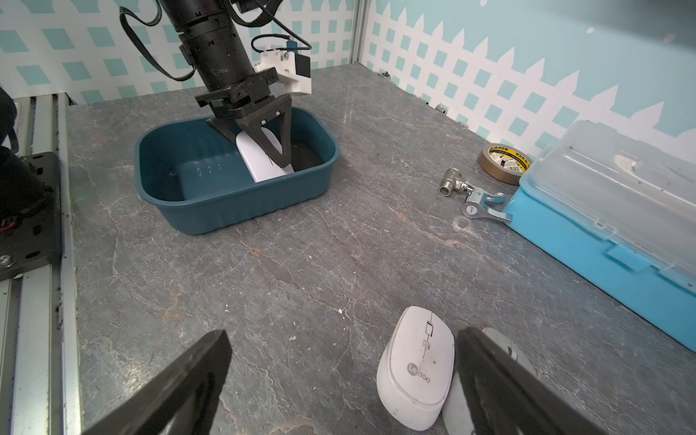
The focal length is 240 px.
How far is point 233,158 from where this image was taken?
0.404 meters

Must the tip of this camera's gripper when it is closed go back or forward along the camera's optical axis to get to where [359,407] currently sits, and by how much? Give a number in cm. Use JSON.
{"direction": "forward", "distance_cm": 12.0}

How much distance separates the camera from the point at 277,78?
0.287m

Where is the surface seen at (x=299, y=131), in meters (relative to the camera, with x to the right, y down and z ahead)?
(-0.078, -0.132, 0.435)

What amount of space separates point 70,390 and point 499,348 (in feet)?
1.033

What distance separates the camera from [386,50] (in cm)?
74.5

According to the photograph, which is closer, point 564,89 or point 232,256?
point 232,256

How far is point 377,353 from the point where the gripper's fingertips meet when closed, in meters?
0.175

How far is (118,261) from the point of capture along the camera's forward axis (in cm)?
27.3

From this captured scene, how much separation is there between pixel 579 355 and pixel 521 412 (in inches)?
12.54

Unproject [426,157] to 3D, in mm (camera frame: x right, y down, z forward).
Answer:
(166, -98, 487)

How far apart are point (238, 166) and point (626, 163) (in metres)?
0.533

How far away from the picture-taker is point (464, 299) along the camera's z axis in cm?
29.6

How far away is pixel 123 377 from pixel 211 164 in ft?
0.899

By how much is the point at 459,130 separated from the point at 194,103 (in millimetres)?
597

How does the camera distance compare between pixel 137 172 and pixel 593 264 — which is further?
pixel 593 264

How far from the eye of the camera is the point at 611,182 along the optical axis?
0.924 feet

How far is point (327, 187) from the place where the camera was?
369mm

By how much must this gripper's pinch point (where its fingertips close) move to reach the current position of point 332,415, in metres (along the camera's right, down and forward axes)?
(-0.009, 0.114, 0.114)

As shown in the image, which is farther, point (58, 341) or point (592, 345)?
point (592, 345)

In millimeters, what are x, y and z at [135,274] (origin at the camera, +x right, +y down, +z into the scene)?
(-227, 66, 266)

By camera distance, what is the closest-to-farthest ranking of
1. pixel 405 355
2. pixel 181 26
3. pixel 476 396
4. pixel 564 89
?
pixel 476 396 < pixel 405 355 < pixel 181 26 < pixel 564 89

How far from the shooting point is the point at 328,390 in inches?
8.69

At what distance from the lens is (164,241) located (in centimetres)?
29.7

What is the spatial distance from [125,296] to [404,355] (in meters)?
0.284

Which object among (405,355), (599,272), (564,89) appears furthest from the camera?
(564,89)

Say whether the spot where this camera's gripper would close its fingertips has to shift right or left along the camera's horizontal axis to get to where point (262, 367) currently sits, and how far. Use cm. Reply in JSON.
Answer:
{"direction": "left", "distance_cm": 7.5}
